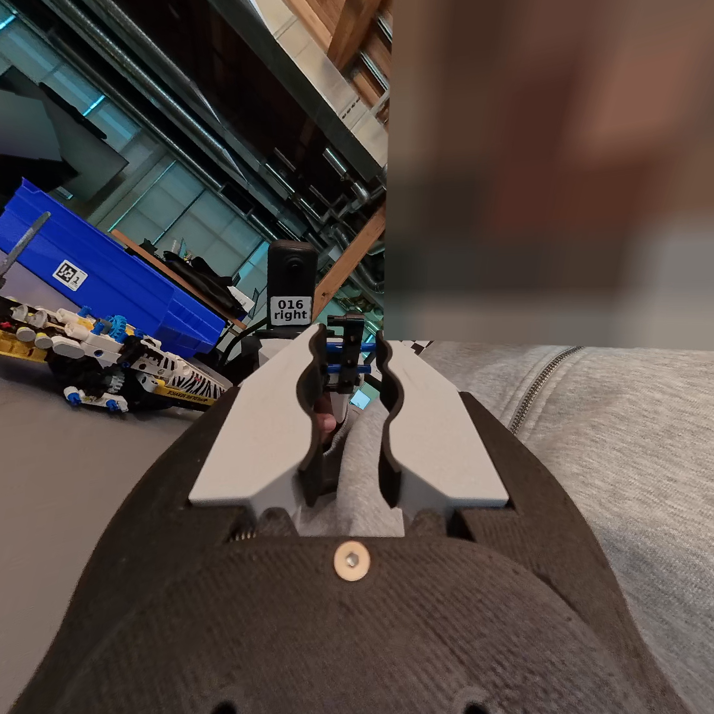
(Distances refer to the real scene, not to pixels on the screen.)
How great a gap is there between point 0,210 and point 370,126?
8.435ft

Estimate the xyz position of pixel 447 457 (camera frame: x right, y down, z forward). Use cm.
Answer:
(2.2, 2.4, 7.2)

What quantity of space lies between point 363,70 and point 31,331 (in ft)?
12.564

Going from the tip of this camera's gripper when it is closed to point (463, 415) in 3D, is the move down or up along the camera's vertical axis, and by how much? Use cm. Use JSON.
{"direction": "down", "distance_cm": 3.1}

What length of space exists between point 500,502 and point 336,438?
270mm

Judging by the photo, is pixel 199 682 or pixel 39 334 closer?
pixel 199 682

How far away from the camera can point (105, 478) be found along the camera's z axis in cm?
17.3

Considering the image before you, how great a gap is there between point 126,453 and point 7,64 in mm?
8491

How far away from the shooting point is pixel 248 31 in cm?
223.6

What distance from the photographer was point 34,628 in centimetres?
9.6

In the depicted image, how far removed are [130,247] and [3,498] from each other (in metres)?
1.752

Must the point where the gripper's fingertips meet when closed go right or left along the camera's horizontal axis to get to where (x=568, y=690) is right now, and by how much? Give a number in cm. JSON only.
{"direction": "right", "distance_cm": 2.7}

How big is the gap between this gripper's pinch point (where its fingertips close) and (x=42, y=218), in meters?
0.203

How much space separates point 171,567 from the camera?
0.173 ft

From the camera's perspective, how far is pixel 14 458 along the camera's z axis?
0.479 feet

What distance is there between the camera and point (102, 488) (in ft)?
0.542

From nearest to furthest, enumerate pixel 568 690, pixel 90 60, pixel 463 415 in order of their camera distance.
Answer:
pixel 568 690
pixel 463 415
pixel 90 60

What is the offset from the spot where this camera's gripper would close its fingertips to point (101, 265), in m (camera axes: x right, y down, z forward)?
(-0.373, -0.119, 0.284)

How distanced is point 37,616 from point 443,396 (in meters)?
0.152

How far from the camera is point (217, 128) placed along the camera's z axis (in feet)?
13.802

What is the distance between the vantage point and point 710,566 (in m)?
0.111

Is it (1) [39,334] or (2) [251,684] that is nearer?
(2) [251,684]

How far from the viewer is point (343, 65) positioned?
2.707m

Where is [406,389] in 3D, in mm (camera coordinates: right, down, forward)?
(16, 10, 94)

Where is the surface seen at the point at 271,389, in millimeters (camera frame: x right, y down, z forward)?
(-27, 10, 93)

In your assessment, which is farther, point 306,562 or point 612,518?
point 612,518

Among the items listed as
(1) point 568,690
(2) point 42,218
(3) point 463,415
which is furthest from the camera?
(2) point 42,218
